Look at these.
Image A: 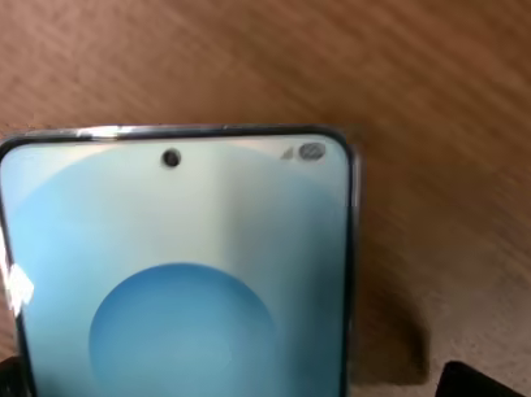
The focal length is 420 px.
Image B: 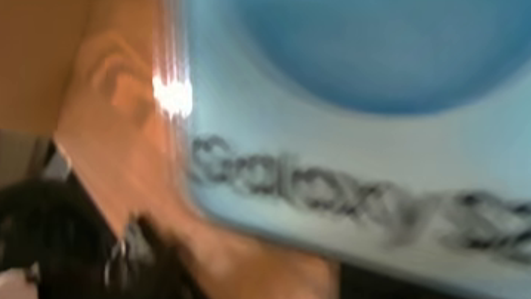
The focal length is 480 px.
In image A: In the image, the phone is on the left.
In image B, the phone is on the right.
